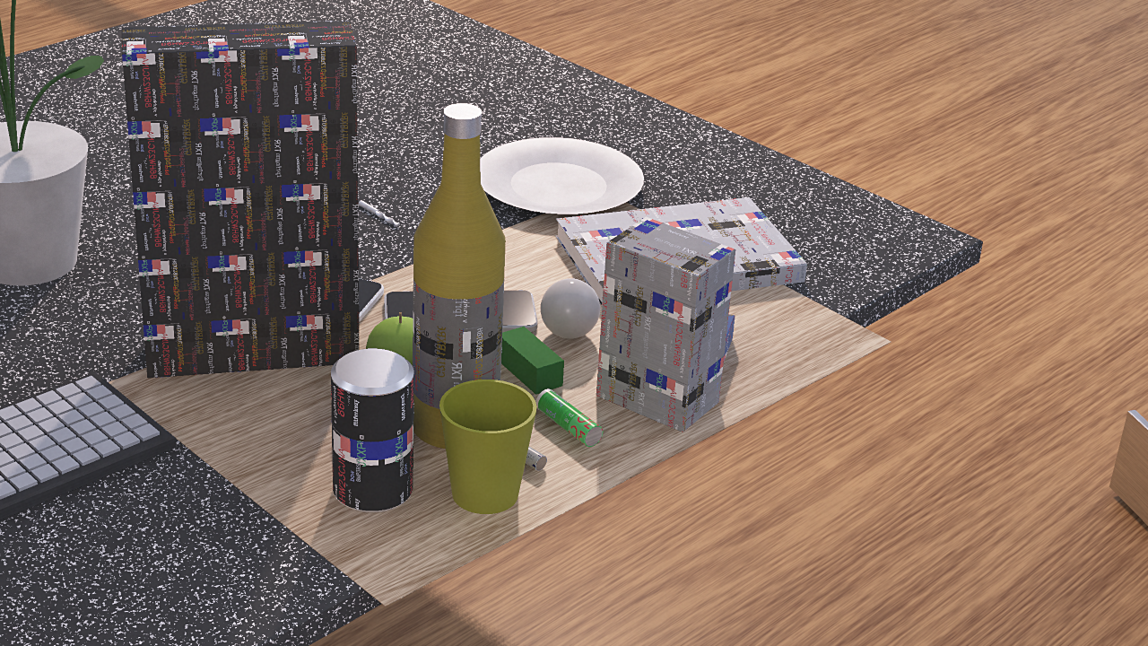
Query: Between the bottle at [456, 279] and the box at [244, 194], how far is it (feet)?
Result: about 0.7 ft
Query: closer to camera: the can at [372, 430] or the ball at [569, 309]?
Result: the can
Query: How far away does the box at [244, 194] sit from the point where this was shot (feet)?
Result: about 5.3 ft
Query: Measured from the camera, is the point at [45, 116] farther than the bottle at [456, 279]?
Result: yes
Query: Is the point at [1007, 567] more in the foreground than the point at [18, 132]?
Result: no
